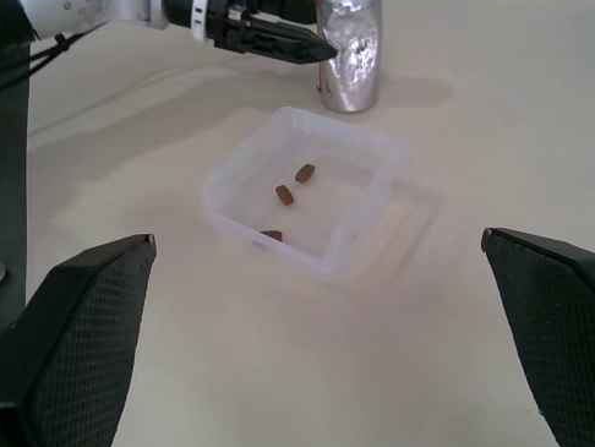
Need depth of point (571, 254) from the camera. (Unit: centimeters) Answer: 7.9 centimeters
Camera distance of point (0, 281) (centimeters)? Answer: 125.0 centimeters
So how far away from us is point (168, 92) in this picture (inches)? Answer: 18.1 inches
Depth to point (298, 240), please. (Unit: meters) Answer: 0.318 meters
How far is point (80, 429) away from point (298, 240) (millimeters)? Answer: 255 millimeters
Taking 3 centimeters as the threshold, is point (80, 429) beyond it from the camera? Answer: Yes
